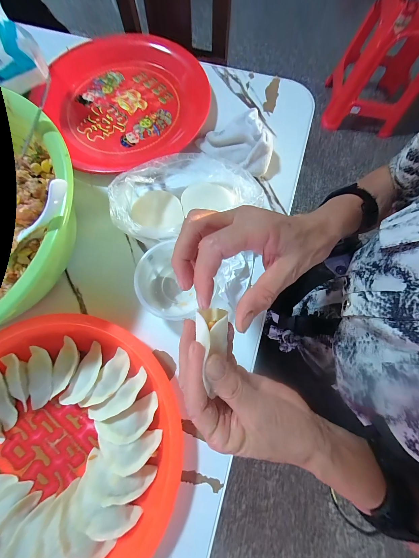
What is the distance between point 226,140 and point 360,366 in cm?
35.6

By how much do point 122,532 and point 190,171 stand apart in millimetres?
447

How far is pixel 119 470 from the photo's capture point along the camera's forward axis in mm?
235

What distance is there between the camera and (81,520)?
22.4 cm

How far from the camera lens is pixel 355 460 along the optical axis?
19.1cm

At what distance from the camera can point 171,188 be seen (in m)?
0.352

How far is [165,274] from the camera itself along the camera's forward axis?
314mm

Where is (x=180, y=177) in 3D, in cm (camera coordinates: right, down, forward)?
(-4.6, -15.9, 33.9)

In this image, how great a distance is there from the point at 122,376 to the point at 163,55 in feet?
1.784

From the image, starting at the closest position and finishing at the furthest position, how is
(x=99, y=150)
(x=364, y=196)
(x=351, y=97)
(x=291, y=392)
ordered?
(x=291, y=392)
(x=364, y=196)
(x=99, y=150)
(x=351, y=97)

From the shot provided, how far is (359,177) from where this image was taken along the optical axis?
1021 mm

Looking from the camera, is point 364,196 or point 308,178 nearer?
point 364,196

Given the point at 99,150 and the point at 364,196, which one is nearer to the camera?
the point at 364,196

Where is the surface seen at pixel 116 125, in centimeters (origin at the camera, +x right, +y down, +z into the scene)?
(-16.3, -26.9, 37.9)

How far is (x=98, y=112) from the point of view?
1.258ft

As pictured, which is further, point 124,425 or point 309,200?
point 309,200

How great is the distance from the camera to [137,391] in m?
0.260

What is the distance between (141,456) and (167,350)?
4.52 inches

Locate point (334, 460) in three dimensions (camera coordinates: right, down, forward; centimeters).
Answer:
(10.0, 14.6, 17.4)

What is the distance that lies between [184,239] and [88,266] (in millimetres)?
238

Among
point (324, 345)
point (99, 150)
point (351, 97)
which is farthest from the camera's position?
point (351, 97)

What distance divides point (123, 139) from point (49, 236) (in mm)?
242

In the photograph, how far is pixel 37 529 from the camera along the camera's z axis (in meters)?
0.227
